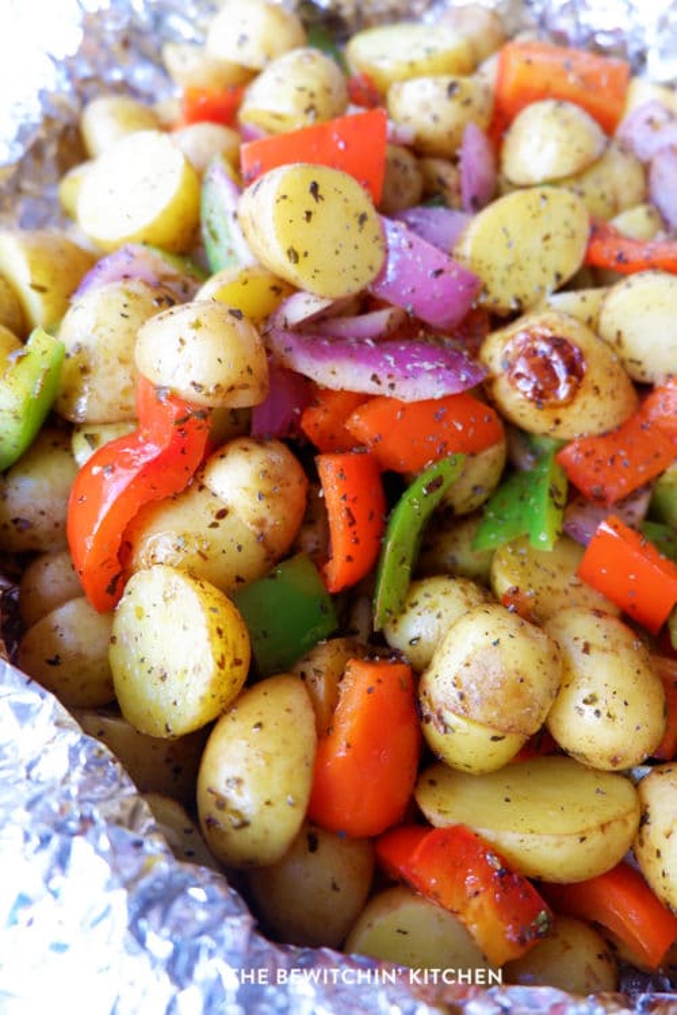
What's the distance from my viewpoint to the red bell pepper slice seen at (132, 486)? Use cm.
Approximately 31.8 cm.
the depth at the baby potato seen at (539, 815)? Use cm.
It's about 30.8 cm away.
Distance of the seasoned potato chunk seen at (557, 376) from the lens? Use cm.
33.9 cm from the camera.
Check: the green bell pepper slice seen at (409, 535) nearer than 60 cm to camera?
Yes.
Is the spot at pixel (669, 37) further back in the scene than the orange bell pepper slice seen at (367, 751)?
Yes.
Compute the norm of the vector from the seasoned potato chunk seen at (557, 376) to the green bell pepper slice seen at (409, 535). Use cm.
Best guess: 4.9 cm.
